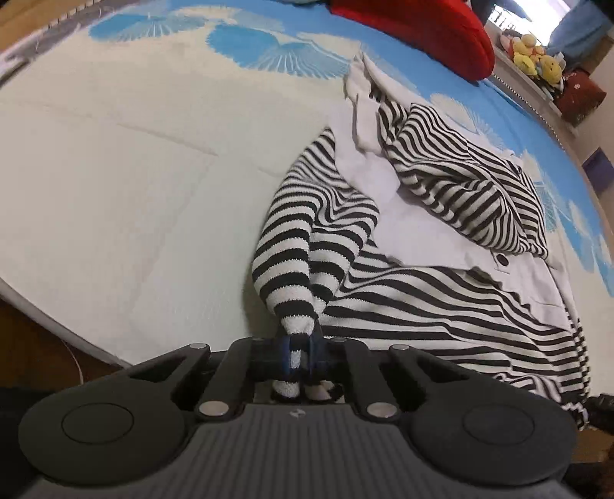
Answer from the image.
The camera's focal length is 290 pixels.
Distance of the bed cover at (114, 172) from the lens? I'd estimate 8.1 inches.
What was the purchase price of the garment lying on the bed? The price of the garment cannot be determined from the photo.
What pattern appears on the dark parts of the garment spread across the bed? Black and white stripes
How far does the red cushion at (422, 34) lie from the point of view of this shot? It's roughly 24.4 inches from the lens.
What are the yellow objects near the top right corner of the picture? Apparently plush toys
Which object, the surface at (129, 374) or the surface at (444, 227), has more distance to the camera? Farther: the surface at (444, 227)
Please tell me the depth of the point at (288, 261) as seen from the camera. Its depth is about 6.5 inches.
